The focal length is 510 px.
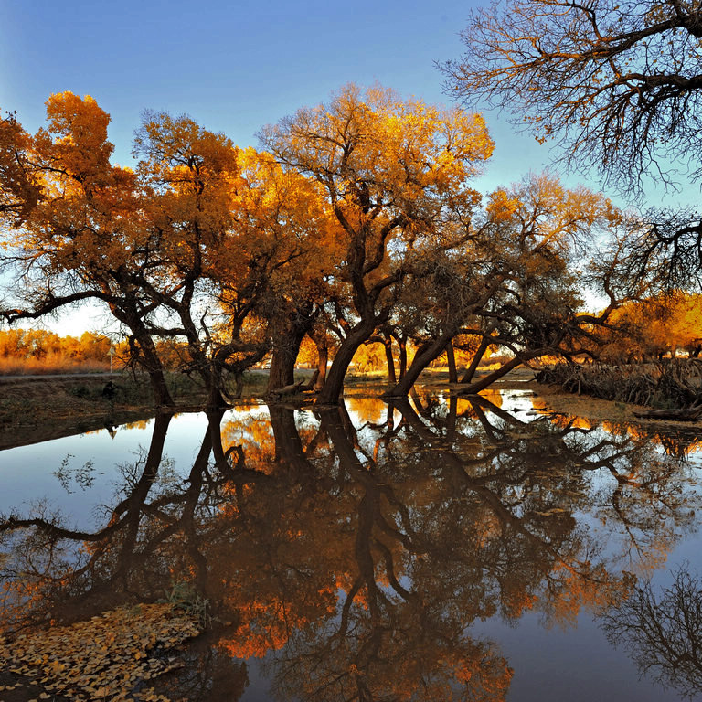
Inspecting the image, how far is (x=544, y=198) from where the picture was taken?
2400 centimetres

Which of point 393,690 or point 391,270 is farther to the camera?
point 391,270

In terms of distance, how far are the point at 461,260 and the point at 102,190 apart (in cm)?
1408

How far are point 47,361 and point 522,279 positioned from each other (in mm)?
26187

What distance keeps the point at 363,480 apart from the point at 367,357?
1659 inches

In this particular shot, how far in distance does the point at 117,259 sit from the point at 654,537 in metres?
16.2

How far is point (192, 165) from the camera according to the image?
19641 mm

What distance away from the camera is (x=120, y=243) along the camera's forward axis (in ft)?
54.2

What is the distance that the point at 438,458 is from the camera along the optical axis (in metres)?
10.0

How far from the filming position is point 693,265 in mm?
8828

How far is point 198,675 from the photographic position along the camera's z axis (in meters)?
3.21

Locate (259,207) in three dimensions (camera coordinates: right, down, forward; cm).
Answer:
(-358, -560, 1969)

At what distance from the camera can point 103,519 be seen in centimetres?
671

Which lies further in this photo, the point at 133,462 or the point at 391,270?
the point at 391,270

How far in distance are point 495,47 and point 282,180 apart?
13260 mm

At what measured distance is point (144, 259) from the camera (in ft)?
59.0

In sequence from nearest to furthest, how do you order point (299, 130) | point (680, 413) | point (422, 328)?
1. point (680, 413)
2. point (299, 130)
3. point (422, 328)

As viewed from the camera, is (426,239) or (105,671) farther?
(426,239)

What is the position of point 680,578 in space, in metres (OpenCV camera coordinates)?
(2.92, 2.01, 4.48)

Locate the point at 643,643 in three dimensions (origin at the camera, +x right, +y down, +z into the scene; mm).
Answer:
(2037, 2037, 3518)

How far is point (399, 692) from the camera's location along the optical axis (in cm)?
305

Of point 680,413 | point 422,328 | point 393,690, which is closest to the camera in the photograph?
point 393,690

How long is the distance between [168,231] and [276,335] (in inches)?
207
